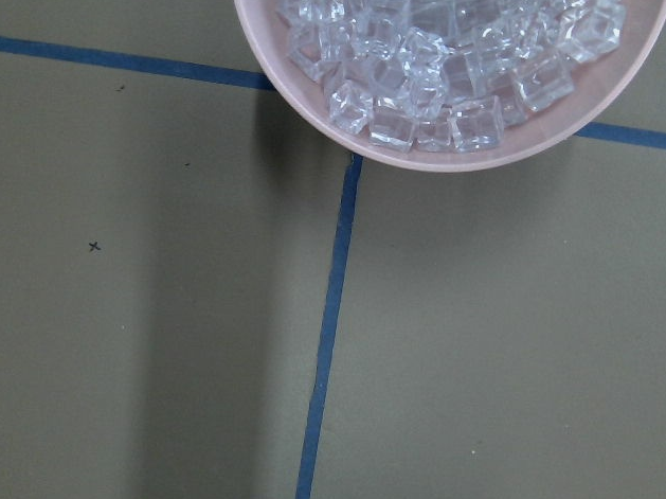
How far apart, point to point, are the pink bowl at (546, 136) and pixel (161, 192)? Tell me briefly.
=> Just about 23.8 centimeters.
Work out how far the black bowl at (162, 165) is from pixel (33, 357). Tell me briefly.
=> I can't spot any black bowl.
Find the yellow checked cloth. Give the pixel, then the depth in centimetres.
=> I don't see a yellow checked cloth.
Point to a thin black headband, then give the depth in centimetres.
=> I can't spot any thin black headband.
